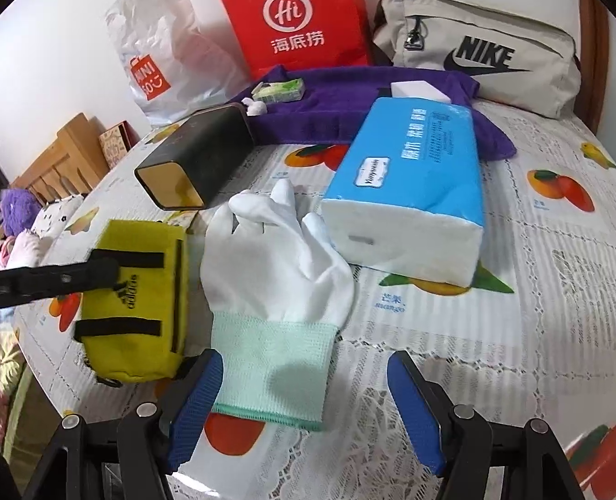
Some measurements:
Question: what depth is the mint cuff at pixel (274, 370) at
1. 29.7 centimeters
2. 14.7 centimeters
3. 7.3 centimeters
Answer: 2

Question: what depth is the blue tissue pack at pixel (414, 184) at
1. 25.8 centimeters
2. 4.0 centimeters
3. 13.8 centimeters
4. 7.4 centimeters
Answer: 3

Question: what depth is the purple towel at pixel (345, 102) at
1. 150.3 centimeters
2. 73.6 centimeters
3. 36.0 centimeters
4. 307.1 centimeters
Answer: 3

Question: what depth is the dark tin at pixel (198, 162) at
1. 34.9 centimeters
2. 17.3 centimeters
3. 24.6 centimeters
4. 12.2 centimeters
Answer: 3

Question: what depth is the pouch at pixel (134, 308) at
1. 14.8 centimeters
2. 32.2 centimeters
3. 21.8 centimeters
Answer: 1

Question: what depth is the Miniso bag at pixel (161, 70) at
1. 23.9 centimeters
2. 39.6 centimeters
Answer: 2

